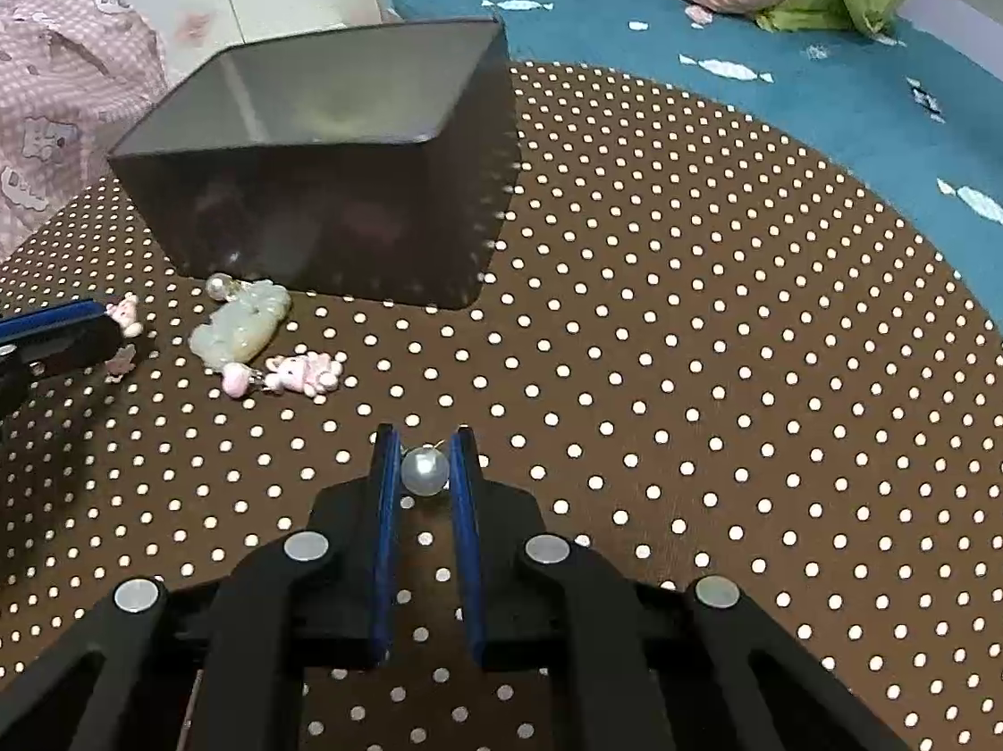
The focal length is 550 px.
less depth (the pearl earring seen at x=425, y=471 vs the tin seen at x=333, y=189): pearl earring
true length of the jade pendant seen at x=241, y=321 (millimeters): 41
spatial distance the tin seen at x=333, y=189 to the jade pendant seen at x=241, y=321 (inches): 2.6
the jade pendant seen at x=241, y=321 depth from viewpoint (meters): 0.198
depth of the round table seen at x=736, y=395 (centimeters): 14.5
